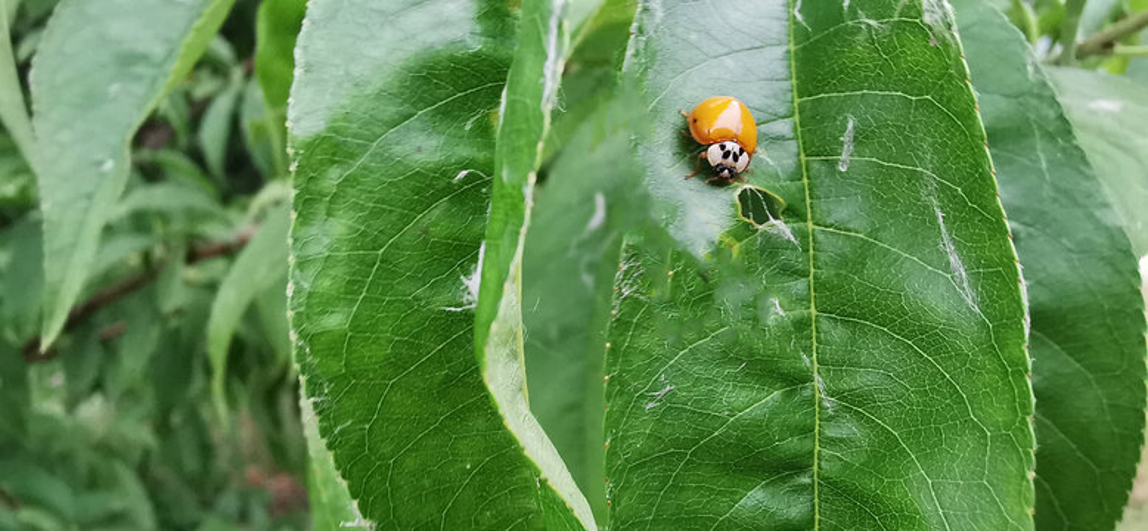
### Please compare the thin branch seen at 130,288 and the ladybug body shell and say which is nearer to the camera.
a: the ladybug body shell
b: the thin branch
a: the ladybug body shell

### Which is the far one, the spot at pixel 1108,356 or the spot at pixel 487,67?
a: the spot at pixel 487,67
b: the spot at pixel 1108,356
b: the spot at pixel 1108,356

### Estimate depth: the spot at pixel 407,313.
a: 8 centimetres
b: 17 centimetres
a: 8 centimetres

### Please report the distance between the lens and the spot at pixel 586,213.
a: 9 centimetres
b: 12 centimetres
b: 12 centimetres

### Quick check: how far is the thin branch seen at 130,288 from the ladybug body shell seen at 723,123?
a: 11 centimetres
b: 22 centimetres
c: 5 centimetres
b: 22 centimetres

